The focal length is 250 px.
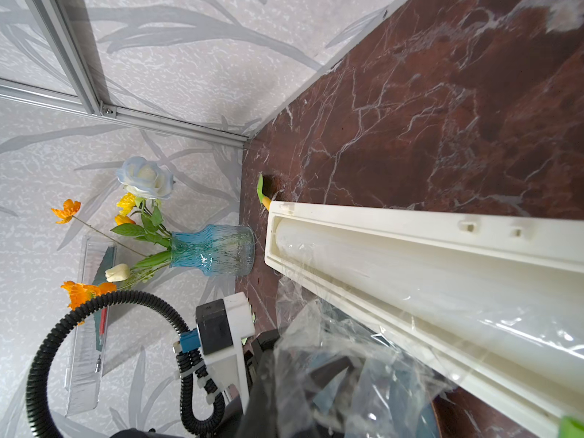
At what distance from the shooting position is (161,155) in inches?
26.68

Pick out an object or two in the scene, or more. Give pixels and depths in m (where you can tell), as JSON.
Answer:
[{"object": "box", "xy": [463, 265], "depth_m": 0.152}, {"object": "plastic wrap", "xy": [349, 360]}]

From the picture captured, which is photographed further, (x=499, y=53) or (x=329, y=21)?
(x=329, y=21)

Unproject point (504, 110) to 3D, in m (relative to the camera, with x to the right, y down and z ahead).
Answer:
(0.163, -0.078, 0.203)

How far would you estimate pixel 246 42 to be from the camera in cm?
40.3

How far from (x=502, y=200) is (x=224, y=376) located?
258 millimetres

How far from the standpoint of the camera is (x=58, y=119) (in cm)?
56.1

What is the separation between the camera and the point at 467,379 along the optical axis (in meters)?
0.145

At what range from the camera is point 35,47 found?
1.339 ft

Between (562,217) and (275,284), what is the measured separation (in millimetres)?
420

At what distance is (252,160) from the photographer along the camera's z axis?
2.229 ft

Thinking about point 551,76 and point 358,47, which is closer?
point 551,76

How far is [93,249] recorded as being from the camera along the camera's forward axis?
1.649ft

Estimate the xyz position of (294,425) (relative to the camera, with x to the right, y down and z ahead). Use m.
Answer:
(0.000, 0.047, 0.061)

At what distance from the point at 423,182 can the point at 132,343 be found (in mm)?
771

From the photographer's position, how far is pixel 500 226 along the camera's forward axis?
13.6 centimetres

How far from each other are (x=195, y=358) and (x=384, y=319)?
16.2cm

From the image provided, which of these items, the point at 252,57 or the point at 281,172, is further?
the point at 281,172
